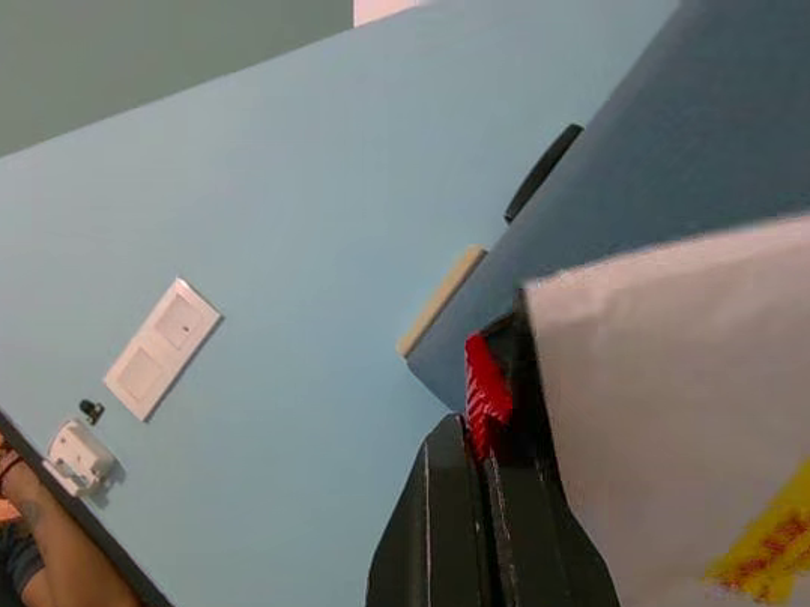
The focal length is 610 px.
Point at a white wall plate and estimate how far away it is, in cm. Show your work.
Pixel: (163, 350)
Opposite edges: (121, 403), (200, 296)
Apparent size = sqrt((200 - 121)^2 + (403 - 296)^2) = 133 px
Actual size ≈ 17.3 cm
Depth = focal length * actual size / apparent size = 610 * 17.3 / 133 = 79.3 cm
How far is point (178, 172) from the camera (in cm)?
80.8
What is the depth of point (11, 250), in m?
0.852
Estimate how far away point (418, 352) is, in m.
0.609
